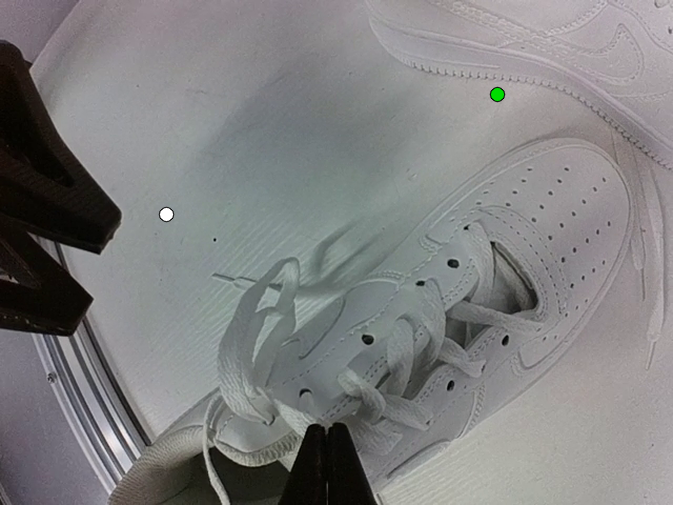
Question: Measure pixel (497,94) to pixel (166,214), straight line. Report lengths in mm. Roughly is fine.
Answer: 238 millimetres

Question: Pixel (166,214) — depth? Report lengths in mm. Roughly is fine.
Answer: 250 millimetres

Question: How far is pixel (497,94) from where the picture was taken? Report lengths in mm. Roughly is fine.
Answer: 183 millimetres

